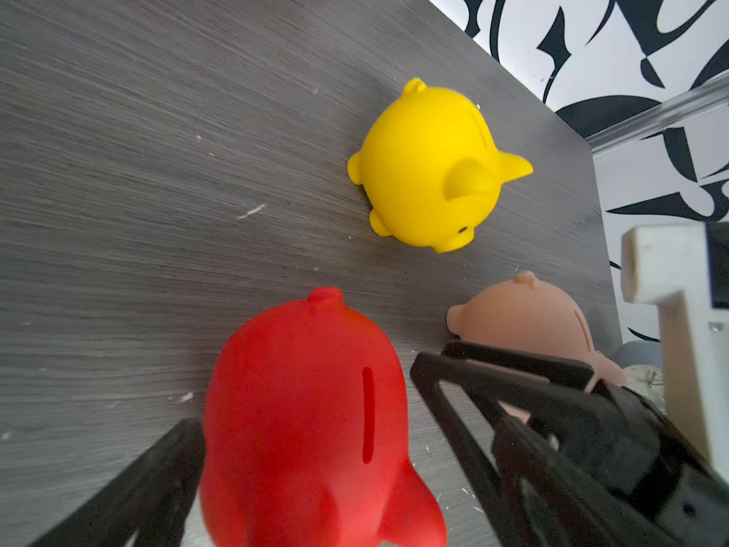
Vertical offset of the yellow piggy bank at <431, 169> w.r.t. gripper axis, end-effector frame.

4.7 cm up

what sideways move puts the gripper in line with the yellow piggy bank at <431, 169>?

5.9 cm to the right

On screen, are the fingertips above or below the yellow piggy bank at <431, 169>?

below

